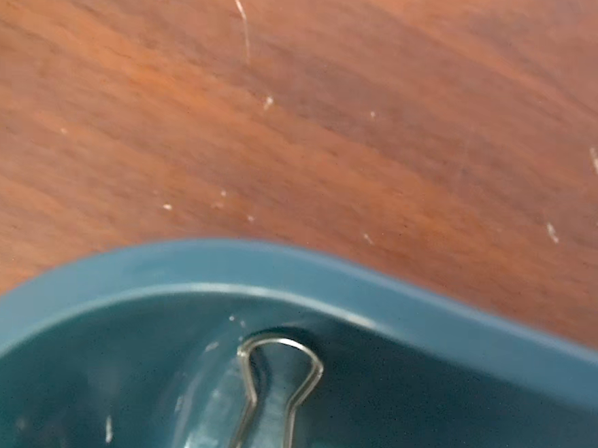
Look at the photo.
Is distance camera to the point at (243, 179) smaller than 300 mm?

yes

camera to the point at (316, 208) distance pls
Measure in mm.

122 mm

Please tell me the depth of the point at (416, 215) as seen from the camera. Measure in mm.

116 mm

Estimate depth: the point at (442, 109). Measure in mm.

117 mm

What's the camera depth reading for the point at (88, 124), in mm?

134 mm

